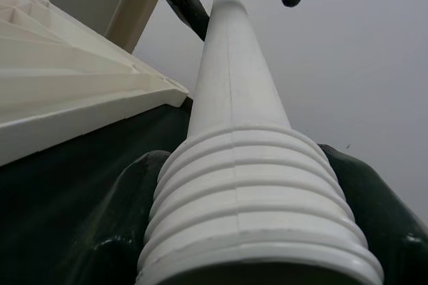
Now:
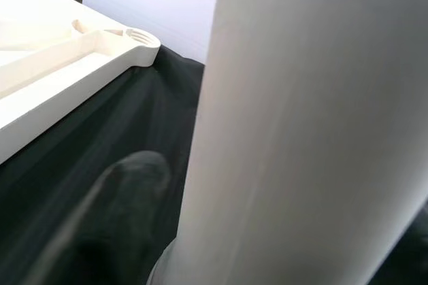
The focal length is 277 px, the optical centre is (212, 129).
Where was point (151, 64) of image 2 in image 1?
[179, 106]
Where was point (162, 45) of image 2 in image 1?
[187, 94]
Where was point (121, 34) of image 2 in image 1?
[162, 79]
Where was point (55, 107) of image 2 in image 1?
[130, 106]
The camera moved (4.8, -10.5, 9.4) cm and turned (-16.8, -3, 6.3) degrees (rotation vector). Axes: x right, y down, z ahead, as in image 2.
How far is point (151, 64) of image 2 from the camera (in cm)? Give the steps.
Match in image 1: (179, 106)
Lens distortion: small
With the camera's turn undone = (179, 106) rotated by (16.8, 3, -6.3) degrees = (185, 23)
Disparity in y = 23 - 64 = -41 px
Pixels from centre = 23 - 129 = -106 px
Depth = (focal length * move down - pixels from centre * move ahead) / disparity = (277 * (-10.5) - (-106) * 9.4) / (-41) = (-2908.5 - (-996.4)) / (-41) = -1912.1 / (-41) = 46.6 cm
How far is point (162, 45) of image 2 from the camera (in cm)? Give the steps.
Match in image 1: (187, 94)
Lens distortion: small
With the camera's turn undone = (187, 94) rotated by (16.8, 3, -6.3) degrees = (191, 9)
Disparity in y = 9 - 45 = -36 px
Pixels from centre = 9 - 129 = -120 px
Depth = (focal length * move down - pixels from centre * move ahead) / disparity = (277 * (-10.5) - (-120) * 9.4) / (-36) = (-2908.5 - (-1128)) / (-36) = -1780.5 / (-36) = 49.5 cm
